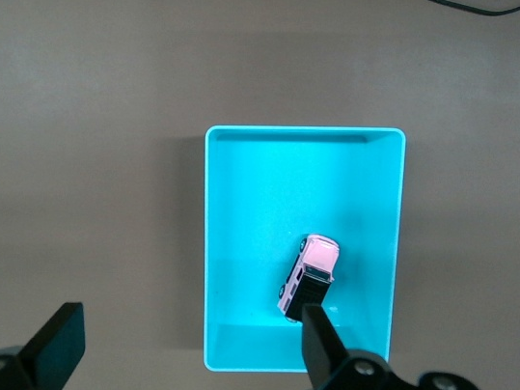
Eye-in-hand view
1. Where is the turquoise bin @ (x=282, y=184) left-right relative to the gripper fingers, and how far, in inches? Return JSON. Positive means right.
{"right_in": 4.2}
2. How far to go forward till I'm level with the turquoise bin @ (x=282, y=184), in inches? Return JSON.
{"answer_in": 15.6}
